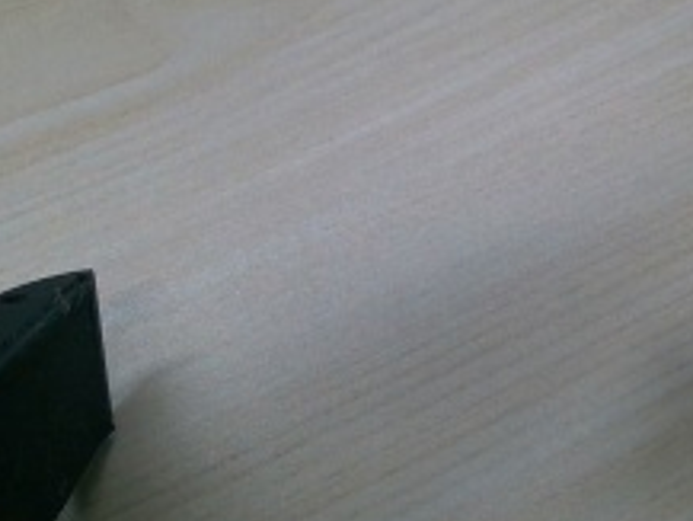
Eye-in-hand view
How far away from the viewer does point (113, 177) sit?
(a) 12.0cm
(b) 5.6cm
a
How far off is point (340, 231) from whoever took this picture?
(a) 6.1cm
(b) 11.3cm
b
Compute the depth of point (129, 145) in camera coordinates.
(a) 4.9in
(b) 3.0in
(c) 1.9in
a
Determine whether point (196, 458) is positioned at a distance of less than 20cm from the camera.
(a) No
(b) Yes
b
